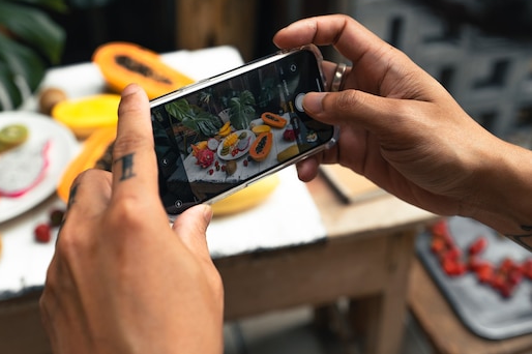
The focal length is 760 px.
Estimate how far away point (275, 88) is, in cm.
73.3
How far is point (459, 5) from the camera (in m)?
0.995
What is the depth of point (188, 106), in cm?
69.5
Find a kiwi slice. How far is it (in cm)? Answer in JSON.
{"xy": [7, 138], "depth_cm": 95.6}
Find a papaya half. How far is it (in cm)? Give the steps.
Location: (137, 68)
Edge pixels: (93, 54), (185, 85)
Span in the image = √((185 - 93)² + (85 - 54)²) = 97 px
True span ≈ 13.6 cm
Distance = focal length × true span / span in the image = 760 × 13.6 / 97 = 106.6 cm
